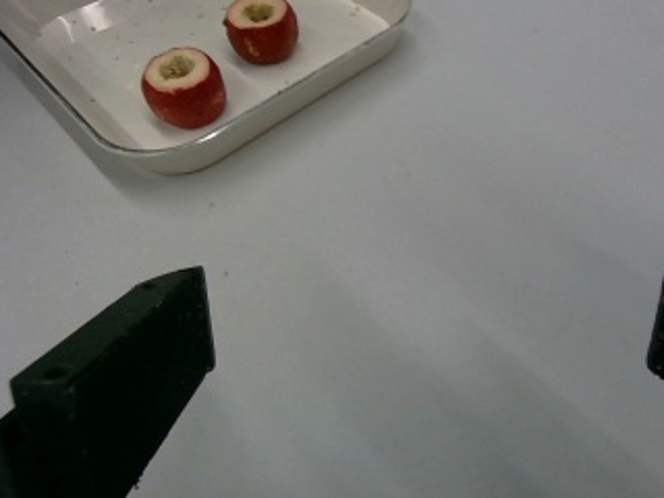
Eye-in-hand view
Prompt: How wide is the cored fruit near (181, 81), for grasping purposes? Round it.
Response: roughly 0.03 m

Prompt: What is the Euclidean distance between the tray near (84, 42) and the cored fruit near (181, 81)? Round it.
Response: roughly 0.09 m

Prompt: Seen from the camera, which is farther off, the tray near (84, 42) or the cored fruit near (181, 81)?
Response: the tray

